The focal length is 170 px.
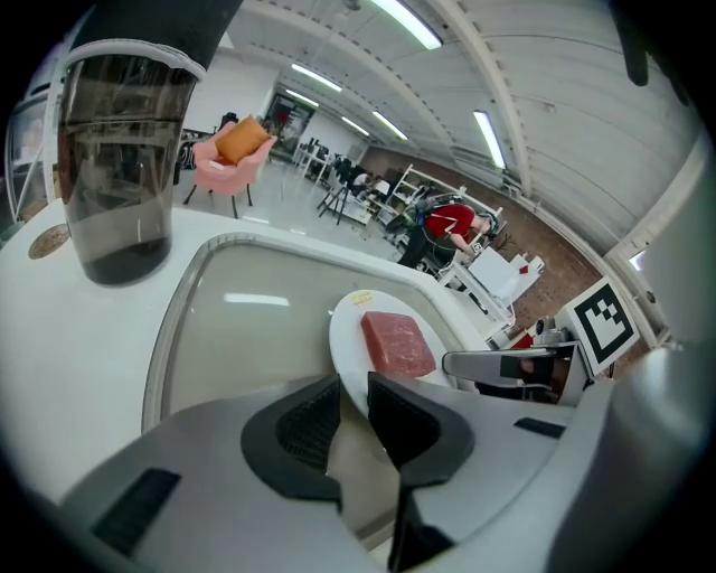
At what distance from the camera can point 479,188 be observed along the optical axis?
3083mm

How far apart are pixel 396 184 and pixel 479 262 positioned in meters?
4.212

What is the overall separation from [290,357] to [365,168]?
6.376 m

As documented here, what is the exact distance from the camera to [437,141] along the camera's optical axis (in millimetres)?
3126

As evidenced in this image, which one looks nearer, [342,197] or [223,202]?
[223,202]

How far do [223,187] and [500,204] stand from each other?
4.702m

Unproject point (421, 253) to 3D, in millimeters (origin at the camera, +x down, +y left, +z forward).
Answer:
(-345, -623, 1603)

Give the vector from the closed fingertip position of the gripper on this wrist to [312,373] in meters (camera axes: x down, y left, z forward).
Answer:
(0.007, 0.041, 0.001)

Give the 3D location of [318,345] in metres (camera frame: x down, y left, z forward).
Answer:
(0.046, 0.032, 0.132)

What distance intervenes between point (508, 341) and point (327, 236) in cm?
373.7

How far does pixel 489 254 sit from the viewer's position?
1125 millimetres

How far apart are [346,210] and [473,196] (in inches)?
116.23

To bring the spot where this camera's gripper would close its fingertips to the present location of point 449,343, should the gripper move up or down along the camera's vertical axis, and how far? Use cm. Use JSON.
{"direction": "down", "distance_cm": 3.5}

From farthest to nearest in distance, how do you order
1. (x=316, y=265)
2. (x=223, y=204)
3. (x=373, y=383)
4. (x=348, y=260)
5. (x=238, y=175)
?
(x=223, y=204) → (x=238, y=175) → (x=348, y=260) → (x=316, y=265) → (x=373, y=383)

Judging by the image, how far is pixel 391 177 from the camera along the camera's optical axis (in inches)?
177.68

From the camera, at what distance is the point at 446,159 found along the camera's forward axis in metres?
3.488

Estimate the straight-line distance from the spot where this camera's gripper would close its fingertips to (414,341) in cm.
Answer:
6.0

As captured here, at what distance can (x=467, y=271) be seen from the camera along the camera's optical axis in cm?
127.0

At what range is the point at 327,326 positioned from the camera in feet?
0.494

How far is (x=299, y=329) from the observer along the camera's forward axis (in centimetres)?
13.2

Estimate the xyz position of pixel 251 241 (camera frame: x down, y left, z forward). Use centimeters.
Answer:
(-5.4, 12.3, 17.2)

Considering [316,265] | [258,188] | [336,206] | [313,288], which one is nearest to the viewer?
[313,288]

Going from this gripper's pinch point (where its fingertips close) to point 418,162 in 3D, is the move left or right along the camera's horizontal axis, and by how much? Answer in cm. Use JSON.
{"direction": "right", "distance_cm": 181.8}

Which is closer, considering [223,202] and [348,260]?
[348,260]

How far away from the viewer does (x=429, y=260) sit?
3168 mm

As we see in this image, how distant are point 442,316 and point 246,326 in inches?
12.47
